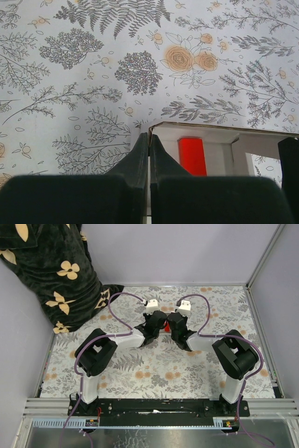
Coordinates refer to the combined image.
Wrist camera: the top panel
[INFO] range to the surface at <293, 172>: 14.0 cm.
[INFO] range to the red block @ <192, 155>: 22.7 cm.
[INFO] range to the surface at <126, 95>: 24.6 cm.
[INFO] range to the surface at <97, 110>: 23.5 cm.
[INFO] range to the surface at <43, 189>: 3.3 cm.
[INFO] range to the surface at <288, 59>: 30.5 cm.
